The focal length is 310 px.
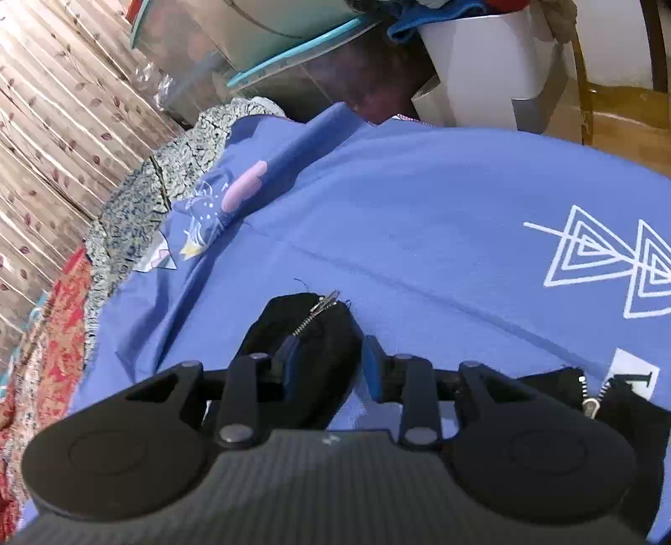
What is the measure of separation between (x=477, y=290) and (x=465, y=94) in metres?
0.258

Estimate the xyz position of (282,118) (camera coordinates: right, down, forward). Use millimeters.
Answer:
(-72, -234, 445)

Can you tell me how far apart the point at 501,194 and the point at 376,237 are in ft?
0.359

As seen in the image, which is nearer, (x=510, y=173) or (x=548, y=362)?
(x=548, y=362)

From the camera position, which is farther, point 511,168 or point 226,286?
point 226,286

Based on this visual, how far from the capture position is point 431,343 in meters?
0.185

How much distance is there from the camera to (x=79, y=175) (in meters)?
0.883

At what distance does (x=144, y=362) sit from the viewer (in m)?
0.369

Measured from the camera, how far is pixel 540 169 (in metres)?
0.198

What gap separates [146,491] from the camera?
3.5cm

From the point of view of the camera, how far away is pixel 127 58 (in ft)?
2.635

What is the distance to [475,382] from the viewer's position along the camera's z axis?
2.88 inches

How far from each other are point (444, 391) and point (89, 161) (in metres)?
1.336

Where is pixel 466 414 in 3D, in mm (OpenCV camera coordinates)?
(34, 36, 65)

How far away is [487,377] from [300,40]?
0.491 m

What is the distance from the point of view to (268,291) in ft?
1.006

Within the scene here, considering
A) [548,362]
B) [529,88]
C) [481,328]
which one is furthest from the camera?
[529,88]
